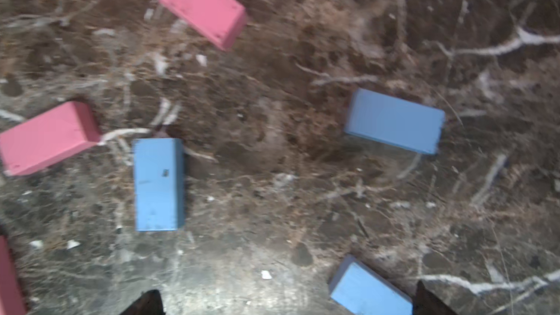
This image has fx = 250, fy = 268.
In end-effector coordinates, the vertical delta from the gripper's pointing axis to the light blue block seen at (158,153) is 1.4 cm up.
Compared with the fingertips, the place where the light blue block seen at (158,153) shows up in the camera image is higher.
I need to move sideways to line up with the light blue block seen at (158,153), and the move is 8.8 cm left.
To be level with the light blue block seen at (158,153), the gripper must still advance 9.3 cm.
